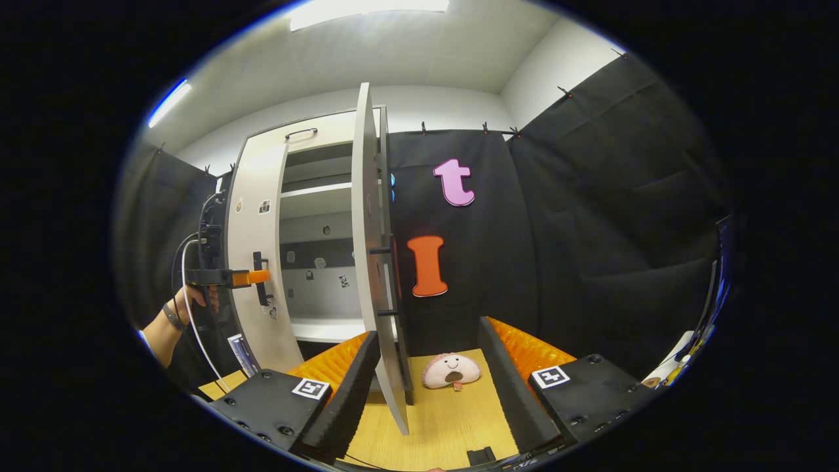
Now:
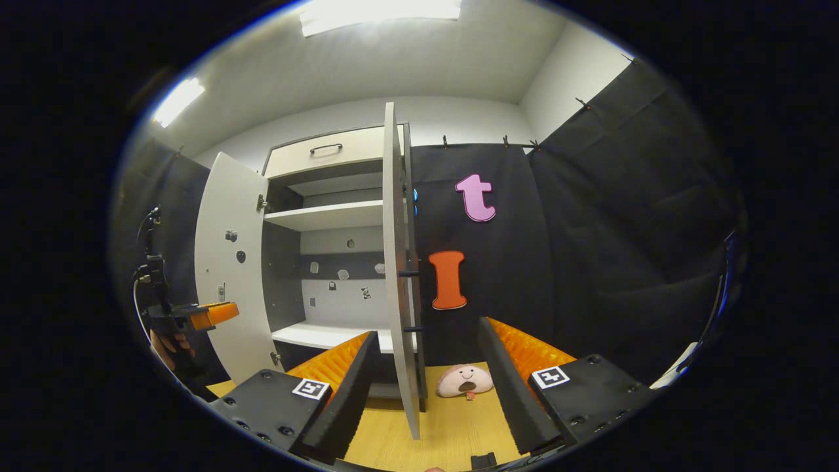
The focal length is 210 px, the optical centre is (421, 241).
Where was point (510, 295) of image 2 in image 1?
[491, 281]
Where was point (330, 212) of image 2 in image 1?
[303, 196]
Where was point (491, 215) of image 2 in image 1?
[470, 199]
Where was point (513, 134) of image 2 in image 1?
[493, 121]
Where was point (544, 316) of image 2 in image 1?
[527, 301]
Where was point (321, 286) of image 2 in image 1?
[298, 276]
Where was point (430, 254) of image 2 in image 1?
[408, 239]
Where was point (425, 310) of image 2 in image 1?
[405, 298]
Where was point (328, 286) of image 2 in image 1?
[305, 275]
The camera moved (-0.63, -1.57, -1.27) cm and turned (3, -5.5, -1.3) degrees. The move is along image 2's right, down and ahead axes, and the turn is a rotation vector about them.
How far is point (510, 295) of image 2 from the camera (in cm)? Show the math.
Same point in image 1: (491, 281)
Lens distortion: too large to triangulate
Depth by eye ≈ 57.0 cm
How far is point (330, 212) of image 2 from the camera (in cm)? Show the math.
Same point in image 1: (303, 196)
Lens distortion: too large to triangulate
Depth by eye ≈ 37.8 cm
